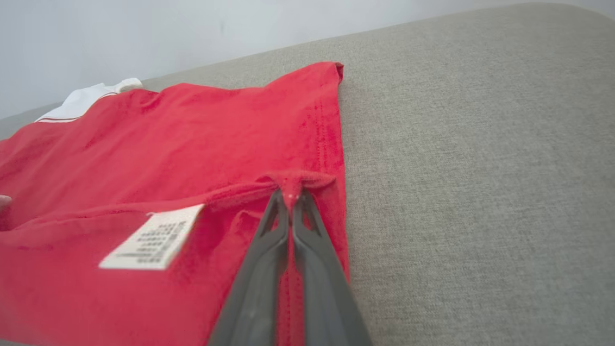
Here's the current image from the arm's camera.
Q: Work out whether the surface at 546,270 or the surface at 274,74 is the more distant one.
A: The surface at 274,74
Q: Tell me if the surface at 66,292 is farther away than the surface at 498,82. (Y/N)
A: N
Q: What is the distance between the camera and the surface at 583,269? Answer in millimeters.
A: 119 mm
